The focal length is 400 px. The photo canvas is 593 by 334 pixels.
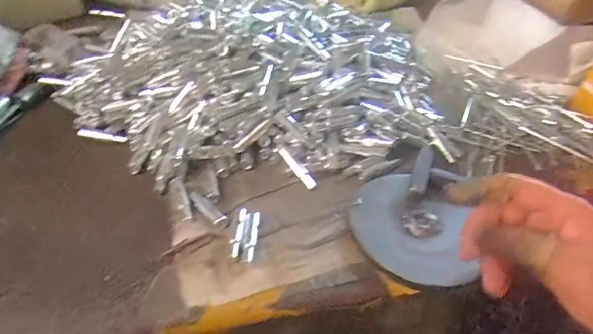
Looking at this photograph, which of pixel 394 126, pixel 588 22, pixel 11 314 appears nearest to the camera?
pixel 11 314

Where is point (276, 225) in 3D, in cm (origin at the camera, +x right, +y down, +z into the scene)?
(-1.8, 5.3, 36.3)

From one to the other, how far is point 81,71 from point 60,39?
9.8 cm

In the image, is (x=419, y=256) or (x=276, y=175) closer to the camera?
(x=419, y=256)

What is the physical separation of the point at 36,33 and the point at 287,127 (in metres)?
0.40

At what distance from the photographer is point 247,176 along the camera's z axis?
40.5cm

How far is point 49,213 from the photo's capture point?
36.2cm

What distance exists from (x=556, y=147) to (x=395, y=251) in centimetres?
28.6

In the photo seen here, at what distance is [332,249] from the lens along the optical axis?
1.124ft

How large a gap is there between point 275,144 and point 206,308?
19.0 centimetres

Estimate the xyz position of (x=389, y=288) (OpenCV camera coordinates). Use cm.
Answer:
(7.4, 9.8, 32.3)

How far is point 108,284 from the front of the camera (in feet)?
1.00

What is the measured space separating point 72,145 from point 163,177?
0.11 m

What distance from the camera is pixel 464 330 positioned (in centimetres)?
58.2

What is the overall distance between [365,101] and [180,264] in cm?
26.1

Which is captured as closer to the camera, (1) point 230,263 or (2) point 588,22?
(1) point 230,263

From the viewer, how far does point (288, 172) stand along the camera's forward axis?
40.4cm

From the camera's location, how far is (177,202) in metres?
0.37

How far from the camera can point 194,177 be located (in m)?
0.40

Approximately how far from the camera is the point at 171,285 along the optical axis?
307 mm

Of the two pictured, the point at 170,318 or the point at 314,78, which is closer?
the point at 170,318

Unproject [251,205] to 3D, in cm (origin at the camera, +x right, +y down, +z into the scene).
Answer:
(-4.2, 3.6, 37.5)

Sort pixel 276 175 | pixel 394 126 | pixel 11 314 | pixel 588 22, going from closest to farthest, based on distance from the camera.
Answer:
pixel 11 314
pixel 276 175
pixel 394 126
pixel 588 22
